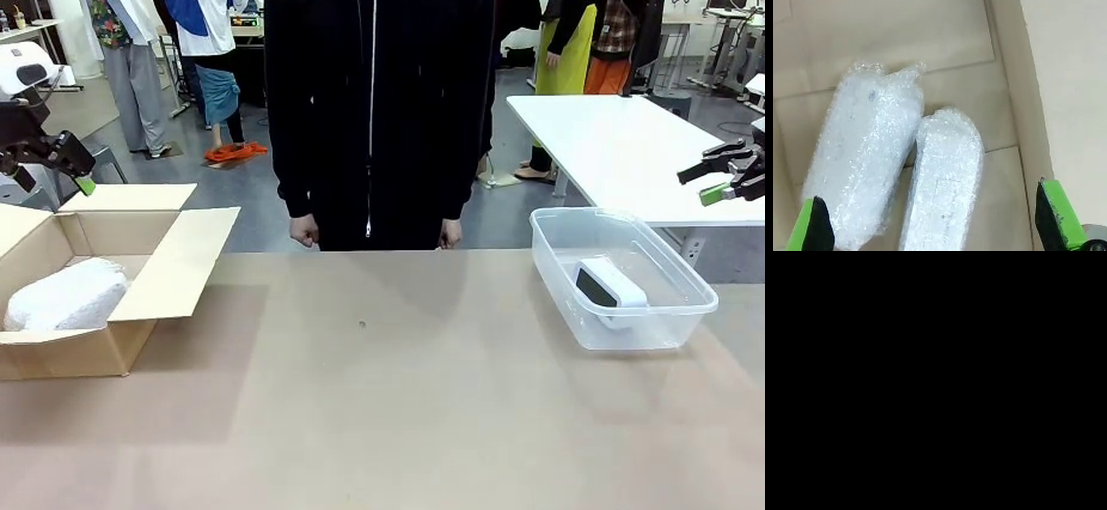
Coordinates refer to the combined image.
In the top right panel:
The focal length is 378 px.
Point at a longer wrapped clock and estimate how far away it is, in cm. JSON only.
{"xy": [862, 156], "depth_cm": 30.6}
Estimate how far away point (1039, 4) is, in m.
0.272
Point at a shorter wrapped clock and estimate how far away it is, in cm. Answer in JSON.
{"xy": [940, 201], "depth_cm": 30.4}
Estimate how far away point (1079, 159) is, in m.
0.271
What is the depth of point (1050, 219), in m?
0.114
